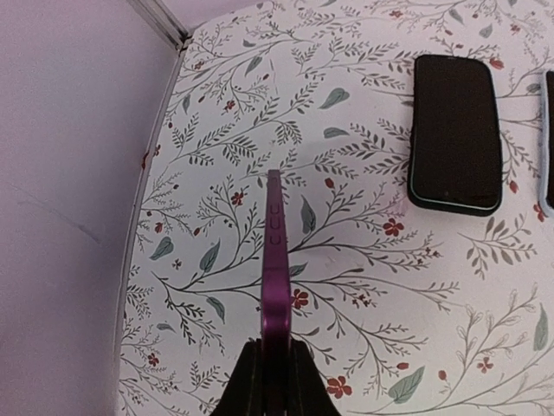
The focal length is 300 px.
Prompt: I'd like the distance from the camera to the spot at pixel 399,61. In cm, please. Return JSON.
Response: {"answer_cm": 25.1}

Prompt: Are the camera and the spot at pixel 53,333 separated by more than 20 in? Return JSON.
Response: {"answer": false}

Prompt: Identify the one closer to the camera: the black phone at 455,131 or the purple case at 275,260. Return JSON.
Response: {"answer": "purple case"}

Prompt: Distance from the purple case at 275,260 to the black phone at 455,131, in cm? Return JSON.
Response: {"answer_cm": 19.8}

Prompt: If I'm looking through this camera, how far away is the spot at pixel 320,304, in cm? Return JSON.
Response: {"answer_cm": 21.2}

